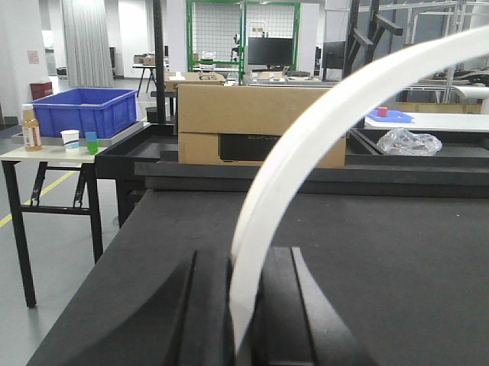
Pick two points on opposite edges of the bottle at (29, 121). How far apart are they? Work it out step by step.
Real size ≈ 17.6 cm
Edges: (27, 105), (33, 150)
Apparent size = √((33 - 27)² + (150 - 105)²) = 45 px
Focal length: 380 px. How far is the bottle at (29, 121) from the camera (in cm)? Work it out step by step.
Distance from the camera = focal length · real size / apparent size = 380 · 17.6 / 45 = 148.6 cm
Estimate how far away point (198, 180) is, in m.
1.03
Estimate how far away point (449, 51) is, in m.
0.09
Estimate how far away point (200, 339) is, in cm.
7.2
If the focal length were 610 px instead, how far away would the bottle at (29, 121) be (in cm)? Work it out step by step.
Distance from the camera = focal length · real size / apparent size = 610 · 17.6 / 45 = 238.6 cm
